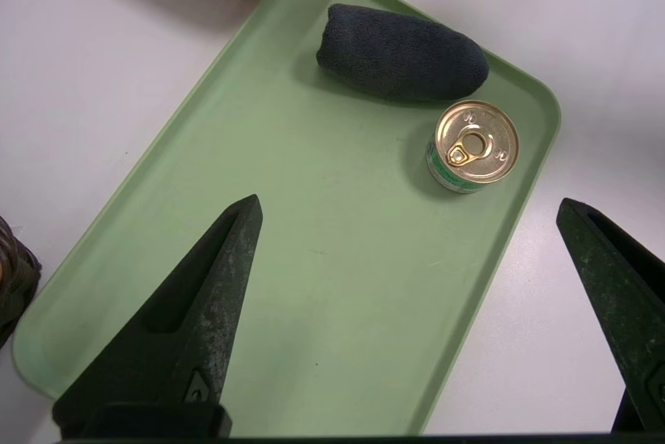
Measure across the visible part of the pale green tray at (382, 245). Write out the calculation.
True size ≈ 27.4 cm
Edges: (138, 163), (471, 318)
Size in the image = √((471 - 138)² + (318 - 163)²) = 367 px
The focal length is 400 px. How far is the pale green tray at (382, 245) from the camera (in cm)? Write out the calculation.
Distance = focal length · true size / size in the image = 400 · 27.4 / 367 = 29.9 cm
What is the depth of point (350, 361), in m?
0.286
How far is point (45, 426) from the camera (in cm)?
25.4
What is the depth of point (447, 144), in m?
0.294
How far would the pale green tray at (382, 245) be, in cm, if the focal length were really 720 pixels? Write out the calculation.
Distance = focal length · true size / size in the image = 720 · 27.4 / 367 = 53.8 cm
